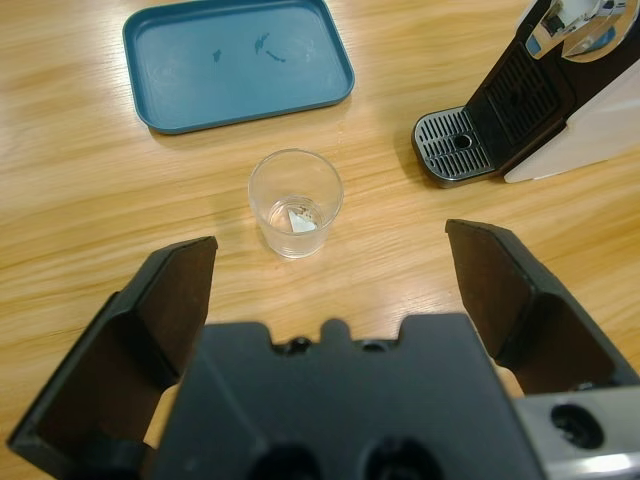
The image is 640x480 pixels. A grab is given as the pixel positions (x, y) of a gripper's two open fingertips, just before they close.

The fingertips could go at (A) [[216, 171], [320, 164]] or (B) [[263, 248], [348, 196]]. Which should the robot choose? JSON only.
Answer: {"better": "B", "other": "slips"}

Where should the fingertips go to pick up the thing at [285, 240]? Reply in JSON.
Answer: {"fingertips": [[242, 200], [348, 207]]}

